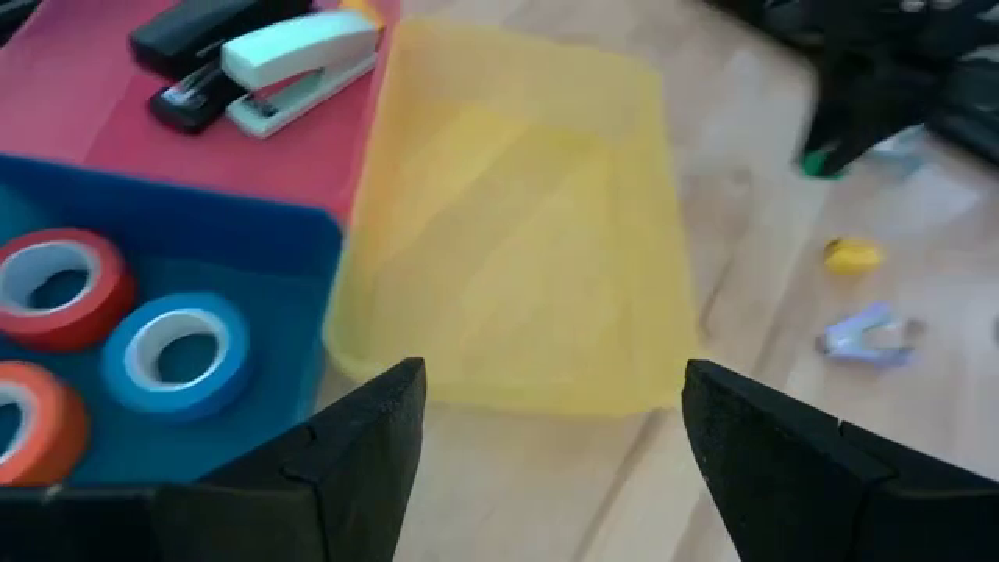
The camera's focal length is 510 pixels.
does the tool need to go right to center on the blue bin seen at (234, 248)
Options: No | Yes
No
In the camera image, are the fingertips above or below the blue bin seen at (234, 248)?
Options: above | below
below
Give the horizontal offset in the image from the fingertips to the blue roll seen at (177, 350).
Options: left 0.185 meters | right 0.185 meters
left 0.185 meters
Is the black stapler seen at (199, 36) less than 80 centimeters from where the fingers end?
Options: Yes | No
Yes
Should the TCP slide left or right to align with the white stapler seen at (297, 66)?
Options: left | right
left
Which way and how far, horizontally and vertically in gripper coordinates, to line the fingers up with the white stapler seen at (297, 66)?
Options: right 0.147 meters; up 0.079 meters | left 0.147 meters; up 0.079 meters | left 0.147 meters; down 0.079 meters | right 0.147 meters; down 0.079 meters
left 0.147 meters; up 0.079 meters
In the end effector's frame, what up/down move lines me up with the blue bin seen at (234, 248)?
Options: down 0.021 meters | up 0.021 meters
down 0.021 meters
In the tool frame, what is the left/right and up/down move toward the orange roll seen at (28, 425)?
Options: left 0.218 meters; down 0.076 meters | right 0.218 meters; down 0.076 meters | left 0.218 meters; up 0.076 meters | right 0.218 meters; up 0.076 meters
left 0.218 meters; down 0.076 meters
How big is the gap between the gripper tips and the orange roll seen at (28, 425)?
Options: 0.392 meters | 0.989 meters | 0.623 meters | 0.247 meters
0.247 meters
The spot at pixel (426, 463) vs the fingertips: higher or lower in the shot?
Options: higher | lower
lower
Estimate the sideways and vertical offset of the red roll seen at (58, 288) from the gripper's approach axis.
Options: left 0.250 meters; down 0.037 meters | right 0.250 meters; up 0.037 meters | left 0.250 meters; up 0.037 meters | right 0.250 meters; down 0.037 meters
left 0.250 meters; down 0.037 meters
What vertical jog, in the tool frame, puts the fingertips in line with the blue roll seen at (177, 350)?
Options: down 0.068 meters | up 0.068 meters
down 0.068 meters
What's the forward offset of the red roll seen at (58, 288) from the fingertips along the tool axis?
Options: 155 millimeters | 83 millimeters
155 millimeters
